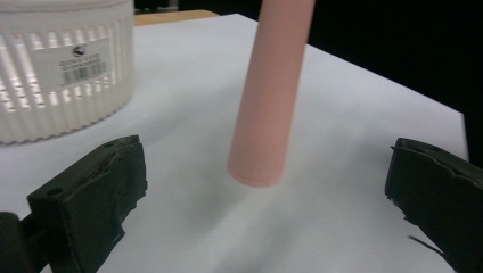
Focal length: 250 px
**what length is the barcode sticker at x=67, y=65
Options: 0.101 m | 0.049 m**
0.049 m

